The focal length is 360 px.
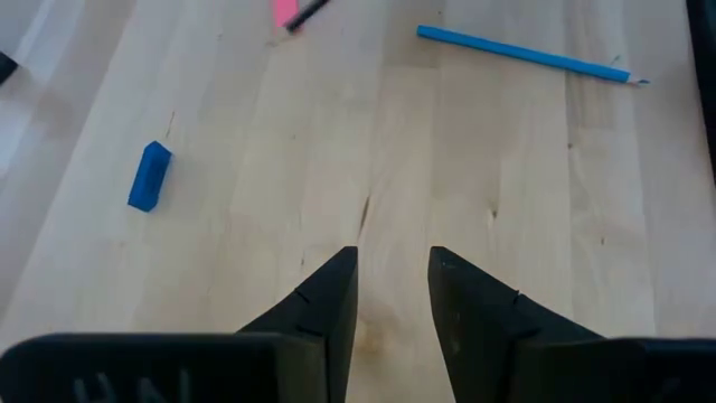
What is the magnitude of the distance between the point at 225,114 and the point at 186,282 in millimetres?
131

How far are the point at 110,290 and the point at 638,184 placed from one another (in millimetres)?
369

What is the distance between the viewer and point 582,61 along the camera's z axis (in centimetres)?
27.8

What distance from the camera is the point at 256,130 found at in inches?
11.00

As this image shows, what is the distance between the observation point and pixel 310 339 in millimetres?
58

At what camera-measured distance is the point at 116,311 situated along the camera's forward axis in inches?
9.57

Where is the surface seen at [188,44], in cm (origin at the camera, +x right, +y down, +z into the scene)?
(-15.0, -14.0, 31.2)

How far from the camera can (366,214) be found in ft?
0.826

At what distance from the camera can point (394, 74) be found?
0.286m

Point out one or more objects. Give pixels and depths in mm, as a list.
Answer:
- little blue block (150, 177): 259 mm

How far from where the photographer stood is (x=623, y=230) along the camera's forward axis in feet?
0.772

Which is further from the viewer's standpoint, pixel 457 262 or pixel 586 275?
pixel 586 275

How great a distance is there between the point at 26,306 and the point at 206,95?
0.644 feet

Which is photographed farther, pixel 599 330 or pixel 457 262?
pixel 599 330

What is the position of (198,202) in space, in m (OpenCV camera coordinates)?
(-0.119, -0.002, 0.264)

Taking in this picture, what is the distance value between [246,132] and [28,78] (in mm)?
211

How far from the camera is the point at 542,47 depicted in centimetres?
28.4

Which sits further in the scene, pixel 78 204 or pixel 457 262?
pixel 78 204
